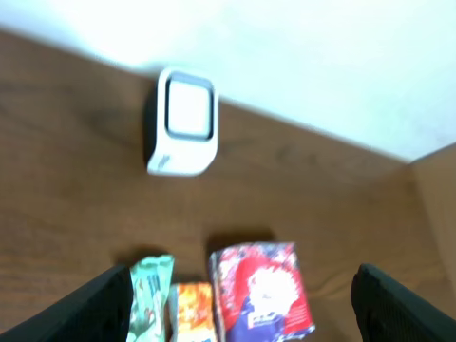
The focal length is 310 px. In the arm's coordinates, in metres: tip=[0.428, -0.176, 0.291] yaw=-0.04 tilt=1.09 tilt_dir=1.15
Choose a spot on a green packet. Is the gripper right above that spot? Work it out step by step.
Green packet: pixel (151, 271)
Spot straight below the gripper: (67, 320)
Offset right in the picture ≈ 0.064 m
Offset up in the picture ≈ 0.052 m
Picture right, in the arm's axes = (cos(yaw), sin(yaw)) = (cos(-0.04), sin(-0.04)) = (0.999, -0.040)
Picture up, in the arm's axes = (-sin(yaw), cos(yaw)) = (0.040, 0.999)
Move = offset right · picture right + offset up · picture up = 0.064 · (0.999, -0.040) + 0.052 · (0.040, 0.999) = (0.066, 0.049) m
New position = tip + move = (0.428, -0.176) + (0.066, 0.049) = (0.494, -0.127) m
Length of the move = √(0.066² + 0.049²) = 0.082 m
Lined up (within 0.02 m)? 0.082 ≥ 0.02, so no
